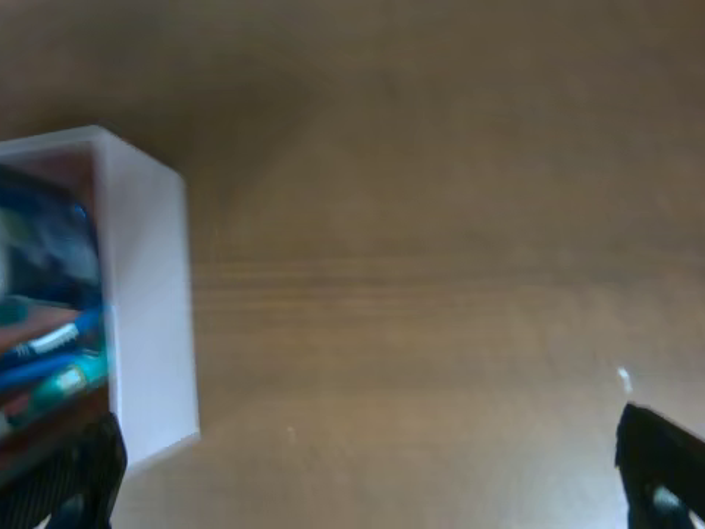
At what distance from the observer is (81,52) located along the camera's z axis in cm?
38.3

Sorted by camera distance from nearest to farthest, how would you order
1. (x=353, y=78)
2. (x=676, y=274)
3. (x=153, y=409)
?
(x=153, y=409) → (x=676, y=274) → (x=353, y=78)

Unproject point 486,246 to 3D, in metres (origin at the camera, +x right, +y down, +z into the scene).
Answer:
(0.090, -0.012, 0.320)

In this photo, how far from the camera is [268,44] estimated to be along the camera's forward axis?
0.359m

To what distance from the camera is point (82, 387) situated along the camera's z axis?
1.099 feet

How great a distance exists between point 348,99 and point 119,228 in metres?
0.180

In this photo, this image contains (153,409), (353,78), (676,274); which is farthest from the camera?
(353,78)

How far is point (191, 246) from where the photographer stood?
350 millimetres

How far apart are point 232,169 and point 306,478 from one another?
0.224 metres

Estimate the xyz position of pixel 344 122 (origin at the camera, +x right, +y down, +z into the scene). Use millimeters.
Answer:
(-6, -102, 343)

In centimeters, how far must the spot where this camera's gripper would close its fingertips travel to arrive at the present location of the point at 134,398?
20.9

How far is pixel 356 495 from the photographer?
0.315 meters

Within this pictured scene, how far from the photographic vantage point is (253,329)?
0.337 meters

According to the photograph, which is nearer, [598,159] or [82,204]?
[598,159]

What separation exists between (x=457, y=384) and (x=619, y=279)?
0.124 meters

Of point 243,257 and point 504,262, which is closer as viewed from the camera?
point 504,262

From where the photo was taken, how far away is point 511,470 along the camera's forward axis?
0.995 feet

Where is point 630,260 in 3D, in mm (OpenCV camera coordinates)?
(180, -2, 306)

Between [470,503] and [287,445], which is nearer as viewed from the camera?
[470,503]

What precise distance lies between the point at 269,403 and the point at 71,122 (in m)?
0.271

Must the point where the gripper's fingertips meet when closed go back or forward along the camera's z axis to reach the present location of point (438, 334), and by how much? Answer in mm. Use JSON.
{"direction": "forward", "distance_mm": 223}

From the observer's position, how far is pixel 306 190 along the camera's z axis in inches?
13.47

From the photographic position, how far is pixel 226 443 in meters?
0.332

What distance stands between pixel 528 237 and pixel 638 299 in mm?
78

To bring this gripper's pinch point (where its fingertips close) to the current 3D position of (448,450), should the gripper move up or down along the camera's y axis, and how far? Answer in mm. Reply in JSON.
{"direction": "down", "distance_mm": 86}

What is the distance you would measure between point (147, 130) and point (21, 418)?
228mm

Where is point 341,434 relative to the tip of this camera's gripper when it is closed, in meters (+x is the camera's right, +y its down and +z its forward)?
(-0.007, 0.080, 0.226)
